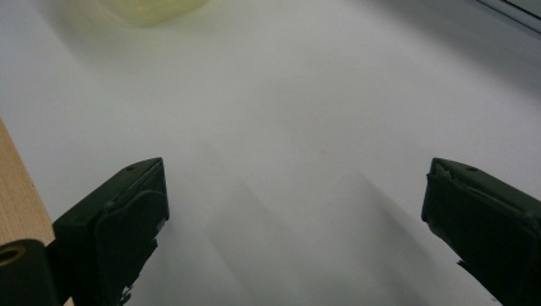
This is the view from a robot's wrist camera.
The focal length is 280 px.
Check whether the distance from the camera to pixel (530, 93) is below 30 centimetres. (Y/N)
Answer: Y.
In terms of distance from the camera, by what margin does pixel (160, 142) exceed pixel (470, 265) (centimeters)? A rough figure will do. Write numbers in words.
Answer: Six centimetres.
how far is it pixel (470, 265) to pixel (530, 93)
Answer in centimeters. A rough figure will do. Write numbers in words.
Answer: Eleven centimetres.
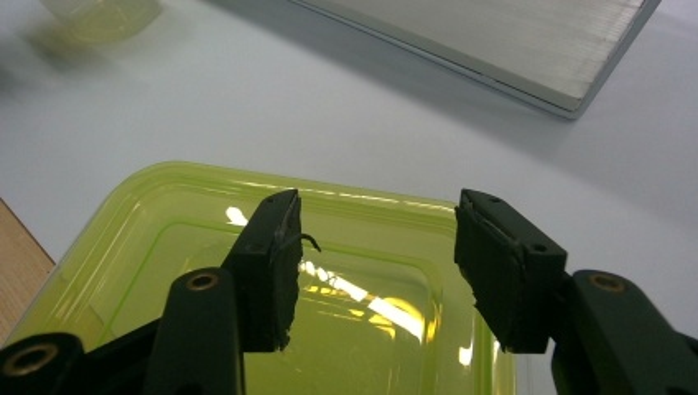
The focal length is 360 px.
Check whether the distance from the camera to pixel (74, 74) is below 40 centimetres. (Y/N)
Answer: Y.
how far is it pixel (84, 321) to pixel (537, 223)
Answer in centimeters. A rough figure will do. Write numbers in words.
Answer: Twenty-three centimetres.
